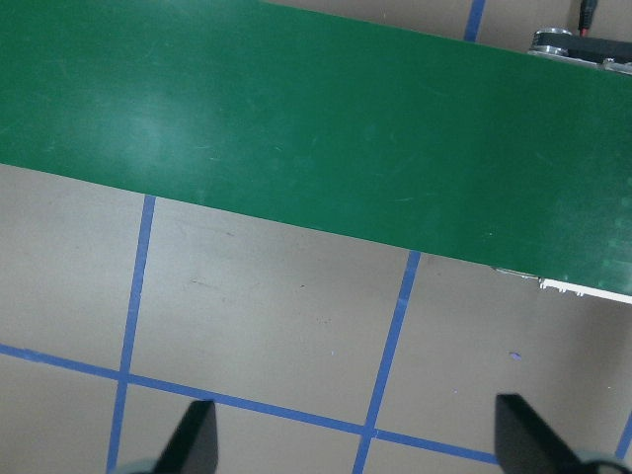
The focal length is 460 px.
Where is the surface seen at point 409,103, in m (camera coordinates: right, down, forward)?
(0.062, -0.093, 0.319)

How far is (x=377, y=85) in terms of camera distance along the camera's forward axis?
318 mm

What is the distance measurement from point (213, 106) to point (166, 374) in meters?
0.265

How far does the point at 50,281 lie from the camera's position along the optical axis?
17.00 inches

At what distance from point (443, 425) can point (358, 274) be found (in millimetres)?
170

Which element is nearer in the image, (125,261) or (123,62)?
(123,62)

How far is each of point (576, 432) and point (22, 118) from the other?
544 mm

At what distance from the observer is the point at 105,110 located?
0.331 m

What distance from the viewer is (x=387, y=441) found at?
1.451ft

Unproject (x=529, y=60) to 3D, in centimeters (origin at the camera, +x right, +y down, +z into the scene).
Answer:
(14.2, -11.9, 30.9)

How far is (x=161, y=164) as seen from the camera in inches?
13.21

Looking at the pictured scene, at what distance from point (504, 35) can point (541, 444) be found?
1.143ft

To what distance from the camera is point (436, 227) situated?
0.332 metres

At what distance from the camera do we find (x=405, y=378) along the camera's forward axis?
43.0 cm

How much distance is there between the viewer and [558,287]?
33.8 cm

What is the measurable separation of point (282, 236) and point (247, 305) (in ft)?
0.243

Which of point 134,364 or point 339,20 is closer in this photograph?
point 339,20

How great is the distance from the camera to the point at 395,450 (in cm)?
44.4

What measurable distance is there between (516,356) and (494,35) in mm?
282

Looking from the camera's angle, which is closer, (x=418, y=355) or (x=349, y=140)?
(x=349, y=140)

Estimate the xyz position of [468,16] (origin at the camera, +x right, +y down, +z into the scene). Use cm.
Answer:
(12.0, -17.9, 37.0)
